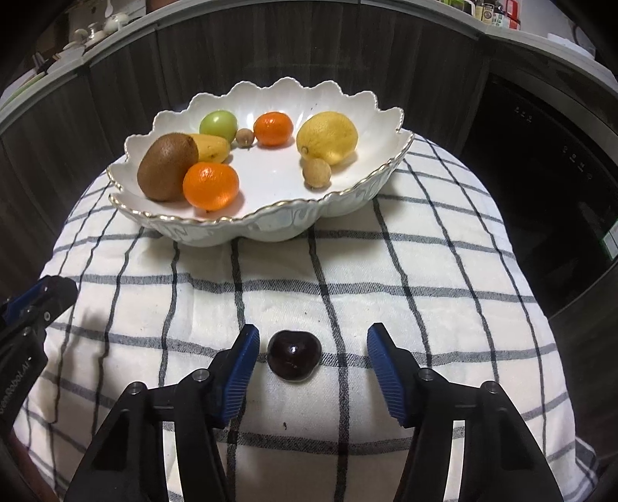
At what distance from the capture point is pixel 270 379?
0.407 feet

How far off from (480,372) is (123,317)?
0.263 metres

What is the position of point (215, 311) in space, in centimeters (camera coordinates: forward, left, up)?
(14.7, 6.4, -3.0)

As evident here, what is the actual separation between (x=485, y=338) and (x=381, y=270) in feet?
0.322

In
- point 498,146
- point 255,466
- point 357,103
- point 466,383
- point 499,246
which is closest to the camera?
point 255,466

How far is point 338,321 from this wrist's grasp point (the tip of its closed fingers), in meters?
0.023

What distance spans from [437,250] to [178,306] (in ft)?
0.681

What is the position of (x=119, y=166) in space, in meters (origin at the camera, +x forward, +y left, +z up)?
(0.151, 0.179, 0.092)

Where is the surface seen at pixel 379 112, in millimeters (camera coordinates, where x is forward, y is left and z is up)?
(210, -71, 164)

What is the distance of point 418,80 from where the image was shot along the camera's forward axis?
0.486m

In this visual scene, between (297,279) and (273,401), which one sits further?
(297,279)

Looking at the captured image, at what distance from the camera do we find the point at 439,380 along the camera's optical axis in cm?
7.0

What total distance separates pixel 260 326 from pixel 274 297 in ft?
0.071

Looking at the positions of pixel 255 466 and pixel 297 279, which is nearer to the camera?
pixel 255 466

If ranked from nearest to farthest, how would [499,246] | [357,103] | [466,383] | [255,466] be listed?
[255,466] < [466,383] < [499,246] < [357,103]

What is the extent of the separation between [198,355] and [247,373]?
0.180ft

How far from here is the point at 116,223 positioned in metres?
0.192

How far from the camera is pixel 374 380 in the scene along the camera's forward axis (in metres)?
0.125

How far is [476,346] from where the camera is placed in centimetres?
13.4

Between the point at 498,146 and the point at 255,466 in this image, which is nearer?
the point at 255,466

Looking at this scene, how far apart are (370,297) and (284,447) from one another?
0.358ft

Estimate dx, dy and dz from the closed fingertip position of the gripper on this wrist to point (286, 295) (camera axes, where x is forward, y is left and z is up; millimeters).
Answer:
(27, 19, 17)

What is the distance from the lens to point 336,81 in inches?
20.89

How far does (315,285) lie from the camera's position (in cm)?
16.1

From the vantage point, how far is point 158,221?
0.342 ft

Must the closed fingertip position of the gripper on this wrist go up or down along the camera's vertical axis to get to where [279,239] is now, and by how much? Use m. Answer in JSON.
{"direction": "up", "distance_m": 0.053}

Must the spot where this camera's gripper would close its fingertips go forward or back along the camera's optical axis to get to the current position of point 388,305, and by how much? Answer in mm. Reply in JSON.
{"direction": "forward", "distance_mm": 24}
